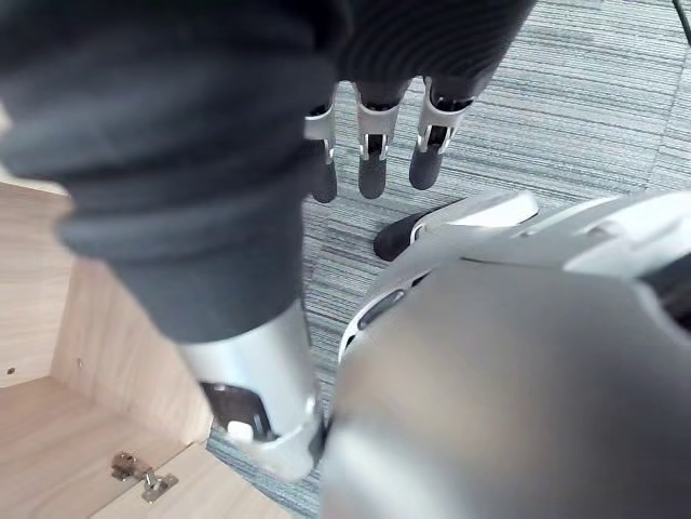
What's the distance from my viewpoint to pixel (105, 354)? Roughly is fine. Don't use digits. Six hundred thirty-three millimetres
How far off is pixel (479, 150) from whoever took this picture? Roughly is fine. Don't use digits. Five hundred forty-one millimetres
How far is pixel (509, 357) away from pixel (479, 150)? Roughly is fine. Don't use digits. Five hundred forty-five millimetres
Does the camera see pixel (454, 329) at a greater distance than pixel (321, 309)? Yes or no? No
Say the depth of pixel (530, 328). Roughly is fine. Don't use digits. Eighty-eight millimetres
